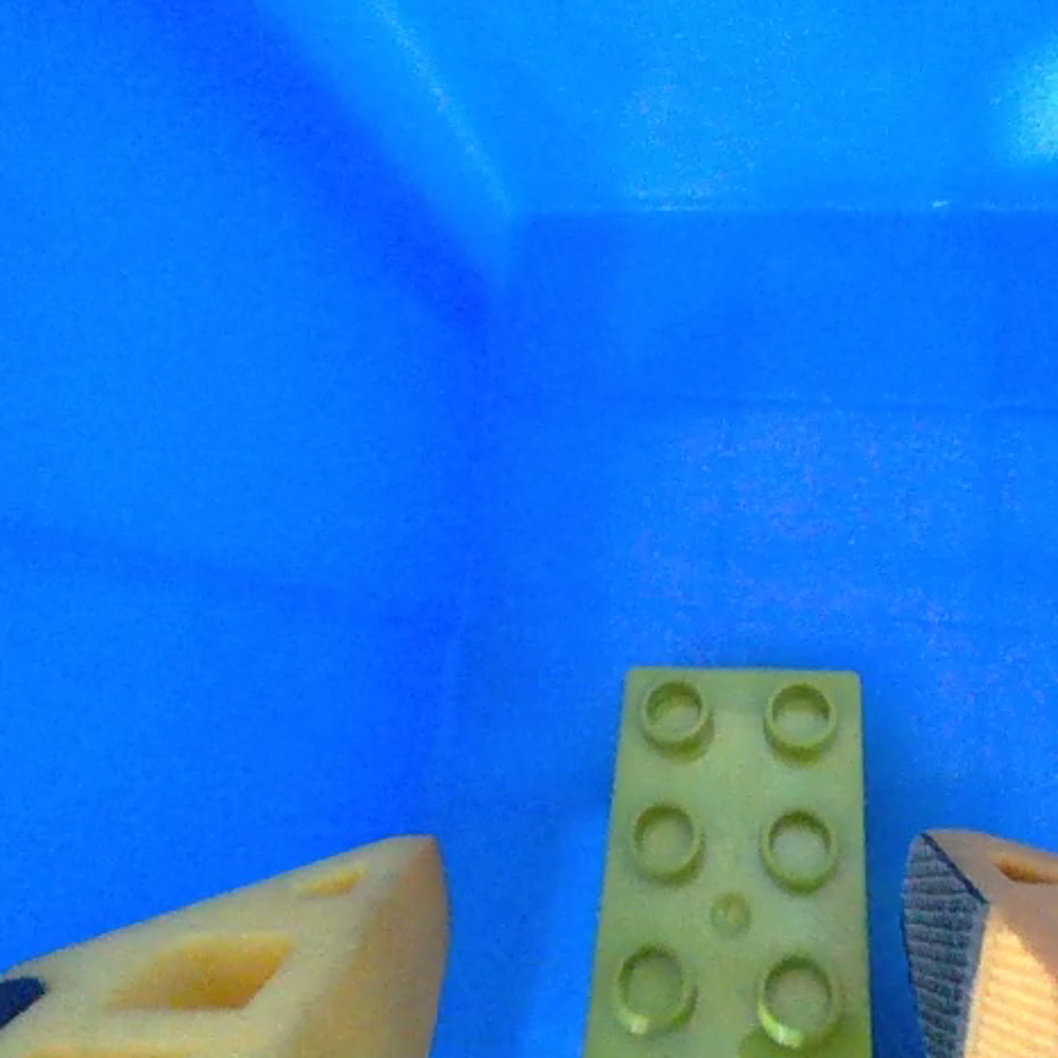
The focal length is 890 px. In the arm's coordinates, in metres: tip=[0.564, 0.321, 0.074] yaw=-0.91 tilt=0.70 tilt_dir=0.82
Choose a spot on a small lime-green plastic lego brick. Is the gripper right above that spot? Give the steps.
Small lime-green plastic lego brick: at (730, 979)
Where the gripper would land: (691, 867)
Gap right in the image ≈ 0.004 m
Gap up in the image ≈ -0.012 m
Image right, in the arm's axes = (cos(yaw), sin(yaw)) = (cos(-0.91), sin(-0.91)) = (0.614, -0.790)
Image up, in the arm's axes = (-sin(yaw), cos(yaw)) = (0.790, 0.614)
Move = gap right * image right + gap up * image up = 0.004 * (0.614, -0.790) + (-0.012) * (0.790, 0.614) = (-0.007, -0.011) m
Target = tip + move = (0.564, 0.321) + (-0.007, -0.011) = (0.557, 0.310) m
Length of the move = sqrt((-0.007)^2 + (-0.011)^2) = 0.013 m
Lined up (within 0.02 m)? 0.013 < 0.02, so yes
